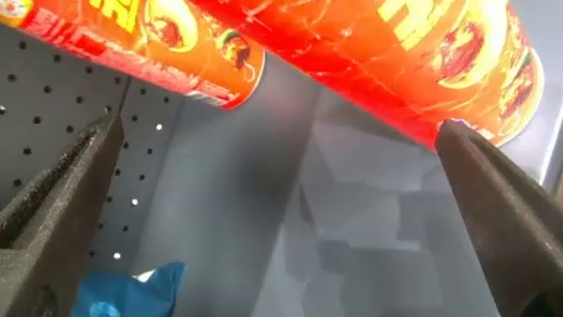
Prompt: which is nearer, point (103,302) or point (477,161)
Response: point (477,161)

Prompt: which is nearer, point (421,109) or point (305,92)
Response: point (421,109)

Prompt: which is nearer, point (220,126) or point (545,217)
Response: point (545,217)

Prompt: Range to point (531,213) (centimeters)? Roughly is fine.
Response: 9

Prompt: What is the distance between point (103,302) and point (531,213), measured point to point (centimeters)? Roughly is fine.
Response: 28

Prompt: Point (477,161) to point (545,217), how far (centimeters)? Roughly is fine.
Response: 2

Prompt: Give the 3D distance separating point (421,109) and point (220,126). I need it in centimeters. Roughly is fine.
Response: 21

